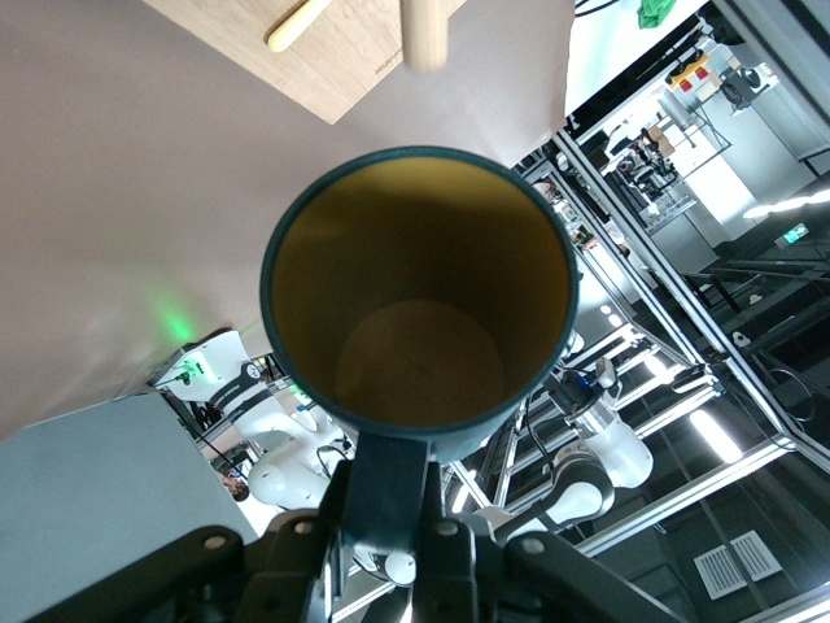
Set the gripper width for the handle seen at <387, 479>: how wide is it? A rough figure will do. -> ~0.02 m
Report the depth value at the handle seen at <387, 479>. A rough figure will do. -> ~0.12 m
